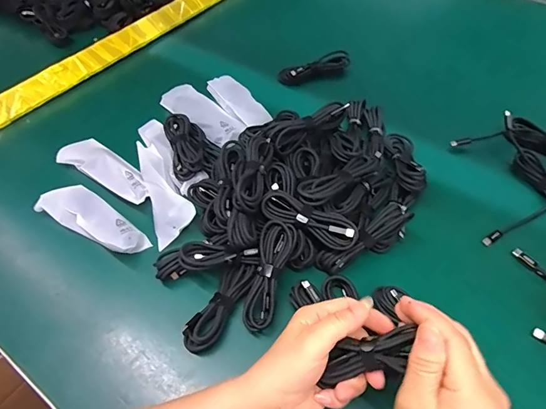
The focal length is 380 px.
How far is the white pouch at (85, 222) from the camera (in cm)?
46.7
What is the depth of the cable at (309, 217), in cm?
40.8
